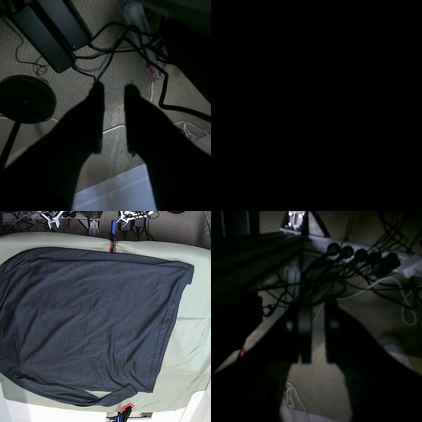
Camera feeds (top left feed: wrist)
[INFO] point <54, 45> or point <71, 71> farther away: point <71, 71>
[INFO] point <26, 77> or point <92, 23> farther away: point <26, 77>
[INFO] point <139, 40> or point <18, 24> farther away: point <139, 40>
